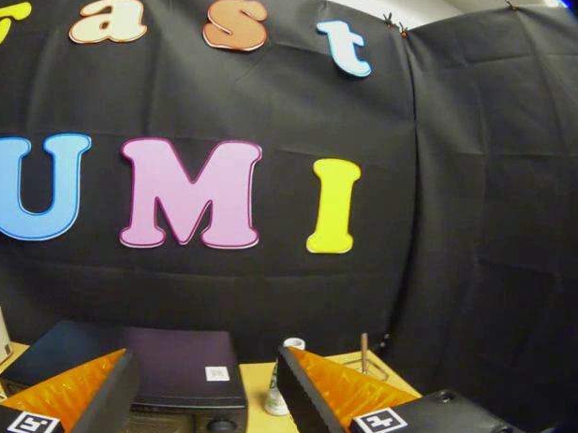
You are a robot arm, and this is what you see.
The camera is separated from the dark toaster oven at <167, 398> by 273 millimeters.
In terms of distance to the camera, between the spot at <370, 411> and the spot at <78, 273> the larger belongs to the spot at <78, 273>.
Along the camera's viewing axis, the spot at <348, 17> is 854 millimeters out.
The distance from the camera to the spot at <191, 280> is 740 millimeters.
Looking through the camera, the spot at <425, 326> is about 930 millimeters away.
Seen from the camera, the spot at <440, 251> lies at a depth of 925 millimeters.
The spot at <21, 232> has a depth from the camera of 556 millimeters.
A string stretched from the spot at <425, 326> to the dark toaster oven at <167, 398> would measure 923 millimeters.
